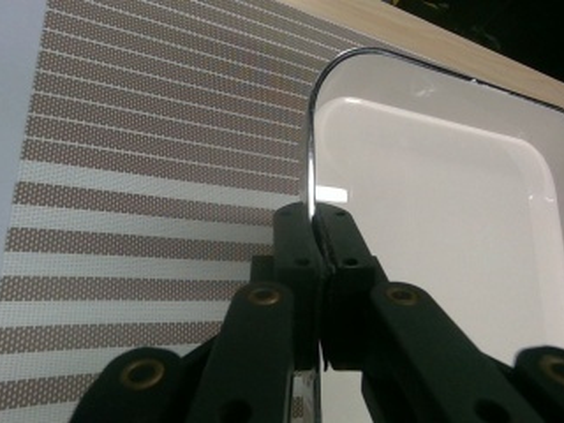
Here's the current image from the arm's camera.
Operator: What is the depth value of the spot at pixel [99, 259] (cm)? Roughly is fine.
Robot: roughly 19 centimetres
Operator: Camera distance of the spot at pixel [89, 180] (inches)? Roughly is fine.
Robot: roughly 8 inches
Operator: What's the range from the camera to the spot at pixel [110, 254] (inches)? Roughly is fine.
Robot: roughly 8 inches
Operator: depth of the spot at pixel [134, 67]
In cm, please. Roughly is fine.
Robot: roughly 22 centimetres
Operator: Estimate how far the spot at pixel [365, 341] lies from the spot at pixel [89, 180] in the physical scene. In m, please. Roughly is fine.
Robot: roughly 0.17 metres
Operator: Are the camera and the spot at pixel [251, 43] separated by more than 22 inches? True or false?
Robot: false
